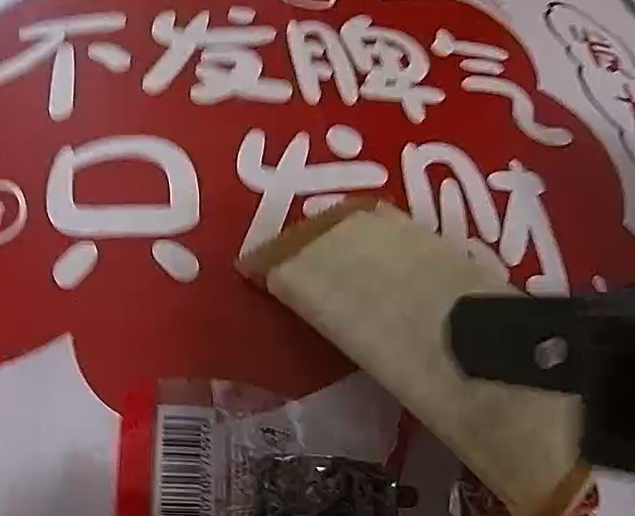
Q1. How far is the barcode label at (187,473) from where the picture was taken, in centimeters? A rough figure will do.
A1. The barcode label at (187,473) sits about 15 centimeters away.

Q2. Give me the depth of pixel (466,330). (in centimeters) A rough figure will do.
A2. Estimated at 12 centimeters.

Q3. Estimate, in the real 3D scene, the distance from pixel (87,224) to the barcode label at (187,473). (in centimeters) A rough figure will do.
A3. Straight line: 10 centimeters.

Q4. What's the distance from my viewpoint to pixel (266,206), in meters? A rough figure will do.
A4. Close to 0.21 meters.

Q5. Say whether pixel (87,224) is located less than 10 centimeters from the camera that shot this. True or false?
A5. False.

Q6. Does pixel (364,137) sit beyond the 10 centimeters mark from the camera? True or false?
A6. True.

